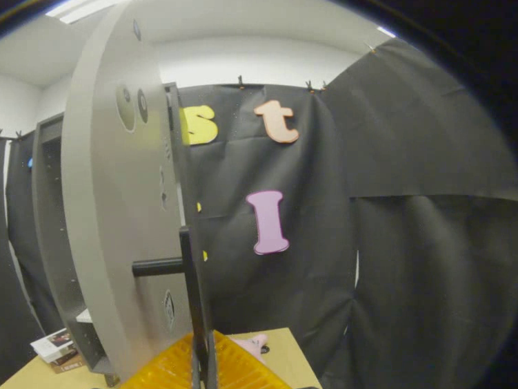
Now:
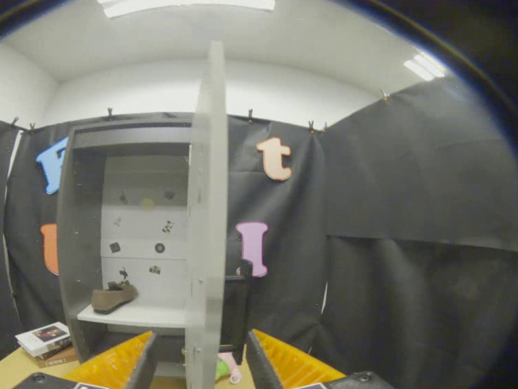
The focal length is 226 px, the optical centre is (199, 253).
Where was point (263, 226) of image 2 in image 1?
[277, 195]
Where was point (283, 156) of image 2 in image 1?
[286, 118]
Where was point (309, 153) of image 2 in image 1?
[314, 112]
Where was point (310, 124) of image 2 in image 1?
[307, 84]
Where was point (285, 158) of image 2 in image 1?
[289, 120]
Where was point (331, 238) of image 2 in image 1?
[356, 201]
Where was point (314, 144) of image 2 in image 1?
[317, 102]
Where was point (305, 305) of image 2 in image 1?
[337, 278]
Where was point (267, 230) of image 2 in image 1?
[282, 198]
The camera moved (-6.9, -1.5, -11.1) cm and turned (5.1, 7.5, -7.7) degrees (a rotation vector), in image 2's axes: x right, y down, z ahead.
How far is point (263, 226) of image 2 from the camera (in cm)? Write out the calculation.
Same point in image 1: (277, 195)
Lens distortion: too large to triangulate
Estimated depth ≈ 117.1 cm
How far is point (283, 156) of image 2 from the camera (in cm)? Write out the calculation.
Same point in image 1: (286, 118)
Lens distortion: too large to triangulate
Estimated depth ≈ 115.8 cm
